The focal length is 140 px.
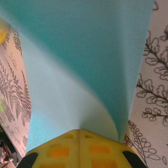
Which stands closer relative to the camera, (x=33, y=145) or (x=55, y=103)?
(x=55, y=103)

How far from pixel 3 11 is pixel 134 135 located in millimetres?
125

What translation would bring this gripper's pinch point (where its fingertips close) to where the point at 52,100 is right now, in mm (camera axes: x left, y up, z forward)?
(22, 22, 13)

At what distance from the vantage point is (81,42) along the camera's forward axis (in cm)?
6.8

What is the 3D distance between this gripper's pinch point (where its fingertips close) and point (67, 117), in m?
0.02

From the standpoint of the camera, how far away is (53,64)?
90 mm

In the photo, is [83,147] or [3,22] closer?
[83,147]

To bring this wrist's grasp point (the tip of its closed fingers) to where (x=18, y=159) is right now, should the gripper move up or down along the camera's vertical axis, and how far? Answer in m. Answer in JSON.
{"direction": "down", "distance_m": 0.158}

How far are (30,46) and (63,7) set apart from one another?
0.05 meters

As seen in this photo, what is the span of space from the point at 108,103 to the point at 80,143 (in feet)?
0.08

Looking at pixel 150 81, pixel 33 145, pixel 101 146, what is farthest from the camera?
pixel 33 145

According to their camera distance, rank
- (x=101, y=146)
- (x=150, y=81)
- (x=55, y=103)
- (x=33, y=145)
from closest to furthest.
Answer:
1. (x=150, y=81)
2. (x=101, y=146)
3. (x=55, y=103)
4. (x=33, y=145)

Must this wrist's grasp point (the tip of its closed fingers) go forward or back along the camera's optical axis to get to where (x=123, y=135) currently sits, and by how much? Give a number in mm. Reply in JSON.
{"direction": "back", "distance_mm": 26}

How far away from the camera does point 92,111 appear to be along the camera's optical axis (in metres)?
0.08

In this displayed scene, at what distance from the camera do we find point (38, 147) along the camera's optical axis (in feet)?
0.22

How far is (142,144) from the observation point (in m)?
0.06

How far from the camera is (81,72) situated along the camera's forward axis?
75mm

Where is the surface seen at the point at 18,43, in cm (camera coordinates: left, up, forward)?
(5.8, 3.6, 11.7)

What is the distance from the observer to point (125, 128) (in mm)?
65

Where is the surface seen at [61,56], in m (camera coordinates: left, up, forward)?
(0.014, 0.017, 0.082)

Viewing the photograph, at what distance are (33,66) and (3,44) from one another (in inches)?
2.56

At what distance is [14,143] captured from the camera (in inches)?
11.96

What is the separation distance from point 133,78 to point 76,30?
0.04m

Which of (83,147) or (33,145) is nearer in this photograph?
(83,147)

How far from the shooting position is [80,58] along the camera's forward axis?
0.235 ft

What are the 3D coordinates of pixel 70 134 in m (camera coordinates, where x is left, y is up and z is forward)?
(0.008, -0.030, 0.081)

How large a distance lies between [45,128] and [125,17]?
0.395 ft
